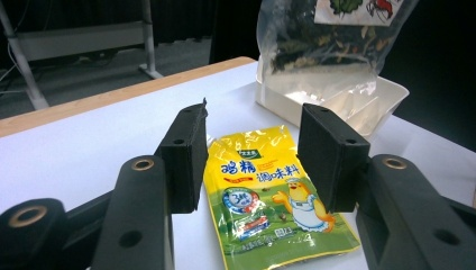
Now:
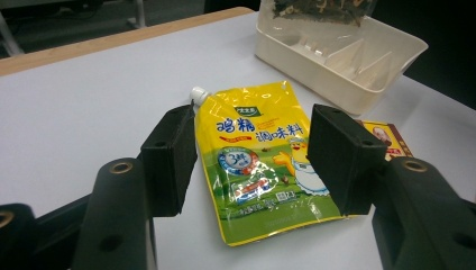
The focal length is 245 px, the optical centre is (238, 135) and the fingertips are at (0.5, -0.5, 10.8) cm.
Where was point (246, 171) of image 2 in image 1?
[248, 209]
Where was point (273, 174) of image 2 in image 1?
[272, 212]
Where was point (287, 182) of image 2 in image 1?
[285, 220]
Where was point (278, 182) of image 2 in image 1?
[277, 220]
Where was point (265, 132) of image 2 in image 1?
[265, 172]
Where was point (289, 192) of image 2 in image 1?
[286, 229]
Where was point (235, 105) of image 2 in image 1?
[237, 148]
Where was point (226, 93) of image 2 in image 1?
[229, 138]
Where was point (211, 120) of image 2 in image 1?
[216, 163]
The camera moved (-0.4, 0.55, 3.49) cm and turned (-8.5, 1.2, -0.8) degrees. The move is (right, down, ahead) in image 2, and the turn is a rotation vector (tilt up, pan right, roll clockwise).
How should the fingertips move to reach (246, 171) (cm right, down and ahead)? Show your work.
Match in image 1: (248, 209)
Lens distortion: small
With the camera's turn undone = (248, 209) rotated by (8.5, -1.2, 0.8) degrees = (242, 171)
Parallax in x = 242 - 246 = -4 px, too small to triangulate
Depth by eye ~ 23.7 cm
Right of the camera = (x - centre x) * depth / focal length = (246 - 238) * 23.7 / 245 = 0.8 cm
Down from the camera = (y - centre y) * depth / focal length = (171 - 135) * 23.7 / 245 = 3.5 cm
From the fingertips = (right, down, depth) - fingertips = (0.8, 3.5, 23.7) - (0.5, -0.5, 10.8) = (0.3, 4.0, 12.9) cm
Between the fingers? no
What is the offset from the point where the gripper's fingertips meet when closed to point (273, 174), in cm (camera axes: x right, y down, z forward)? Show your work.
Match in image 1: (272, 212)
Lens distortion: small
With the camera's turn undone = (272, 212) rotated by (8.5, -1.2, 0.8) degrees = (265, 174)
Parallax in x = 265 - 273 = -8 px, too small to triangulate
Depth by eye ~ 23.5 cm
Right of the camera = (x - centre x) * depth / focal length = (273 - 238) * 23.5 / 245 = 3.4 cm
Down from the camera = (y - centre y) * depth / focal length = (174 - 135) * 23.5 / 245 = 3.7 cm
From the fingertips = (right, down, depth) - fingertips = (3.4, 3.7, 23.5) - (0.5, -0.5, 10.8) = (2.9, 4.2, 12.7) cm
Between the fingers? no
